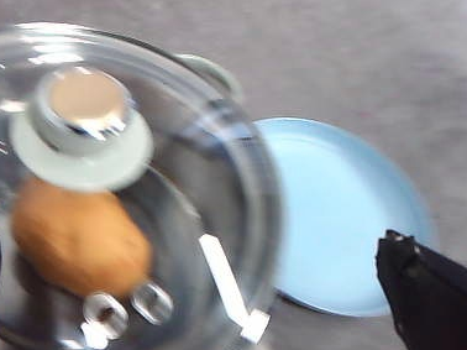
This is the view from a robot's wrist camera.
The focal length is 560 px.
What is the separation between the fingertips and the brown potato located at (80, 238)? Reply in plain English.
roughly 0.215 m

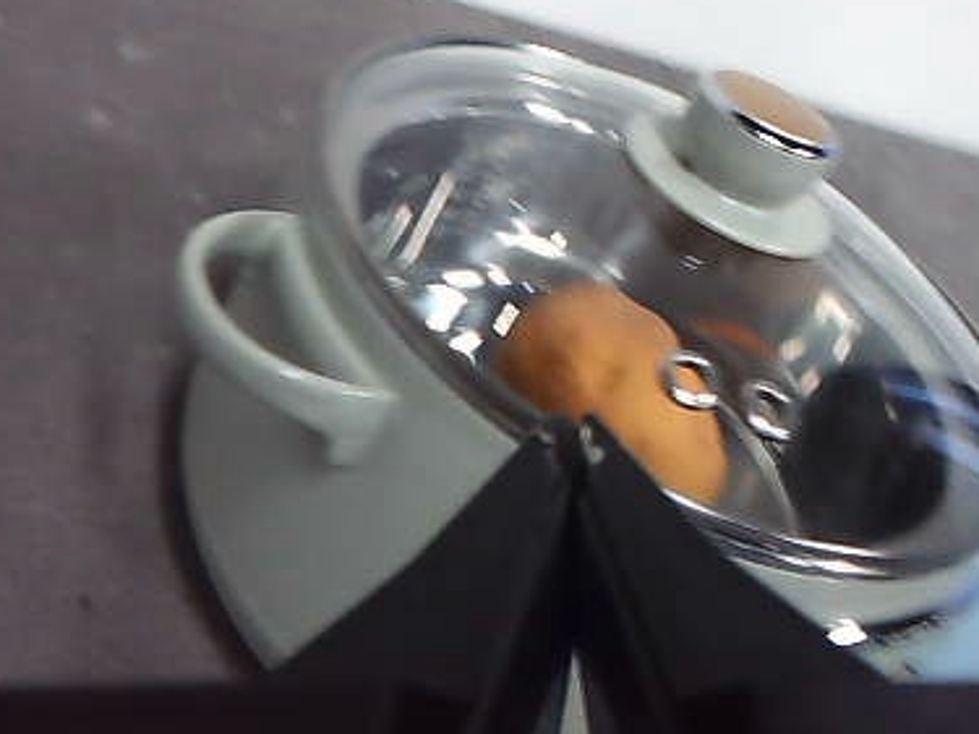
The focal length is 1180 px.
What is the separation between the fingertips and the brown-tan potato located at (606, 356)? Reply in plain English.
roughly 0.241 m

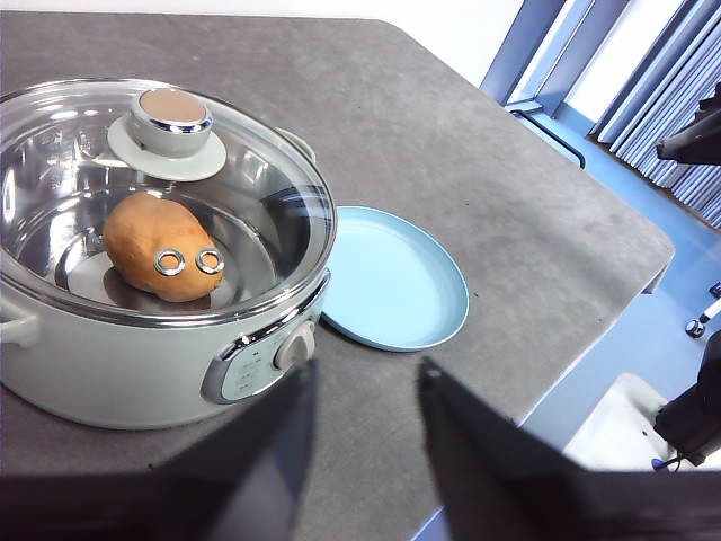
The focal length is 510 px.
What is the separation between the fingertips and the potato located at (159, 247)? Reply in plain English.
roughly 0.272 m

